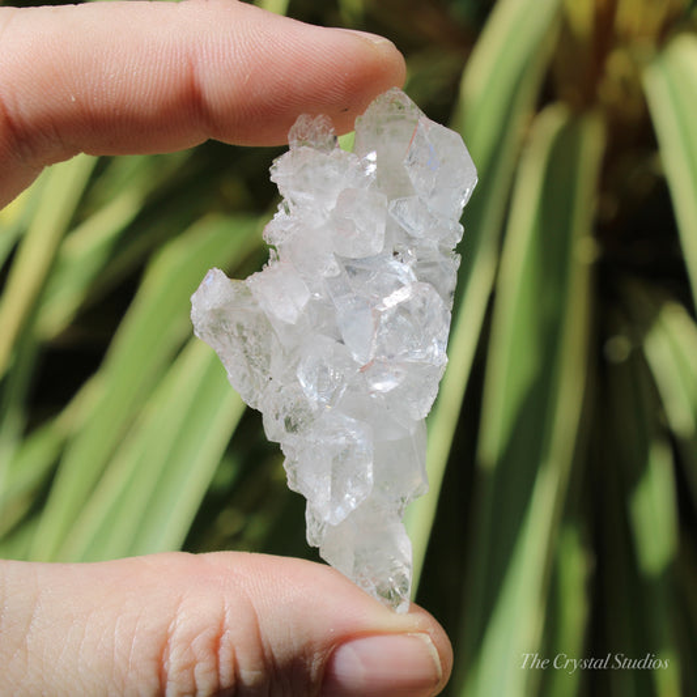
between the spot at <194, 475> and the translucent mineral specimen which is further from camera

spot at <194, 475>

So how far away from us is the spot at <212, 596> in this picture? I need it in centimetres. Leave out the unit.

15.2

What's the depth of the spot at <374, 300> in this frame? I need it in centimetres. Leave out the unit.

15.5

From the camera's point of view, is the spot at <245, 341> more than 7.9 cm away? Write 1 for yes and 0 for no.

1

